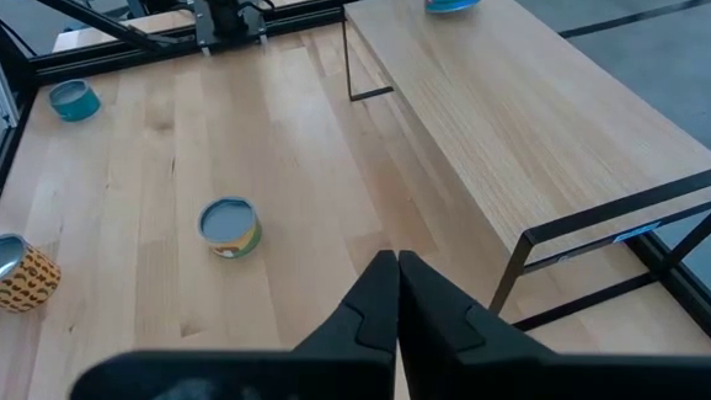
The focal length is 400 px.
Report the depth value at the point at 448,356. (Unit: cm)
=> 6.2 cm
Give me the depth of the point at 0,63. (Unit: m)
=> 0.624 m
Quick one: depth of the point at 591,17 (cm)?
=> 249.3 cm
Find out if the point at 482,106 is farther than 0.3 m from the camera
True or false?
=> true
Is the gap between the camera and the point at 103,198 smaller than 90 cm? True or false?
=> true
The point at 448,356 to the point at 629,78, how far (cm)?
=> 255.4 cm
